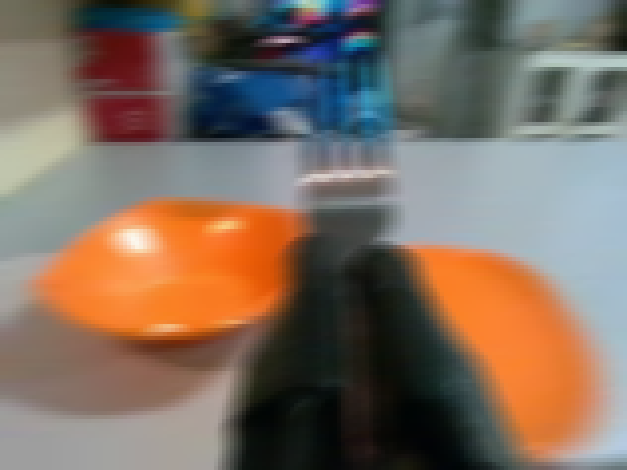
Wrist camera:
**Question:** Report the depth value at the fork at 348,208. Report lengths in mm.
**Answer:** 119

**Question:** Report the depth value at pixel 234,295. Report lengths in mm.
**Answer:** 324

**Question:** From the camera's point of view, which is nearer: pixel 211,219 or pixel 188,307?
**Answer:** pixel 188,307

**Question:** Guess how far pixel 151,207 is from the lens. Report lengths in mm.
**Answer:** 354

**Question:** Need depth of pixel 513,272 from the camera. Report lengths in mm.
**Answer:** 354

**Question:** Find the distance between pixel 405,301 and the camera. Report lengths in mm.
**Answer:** 71

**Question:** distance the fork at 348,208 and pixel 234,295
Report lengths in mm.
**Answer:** 226

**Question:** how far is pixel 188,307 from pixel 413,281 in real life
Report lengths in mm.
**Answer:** 264

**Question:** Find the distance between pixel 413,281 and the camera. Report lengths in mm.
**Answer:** 79

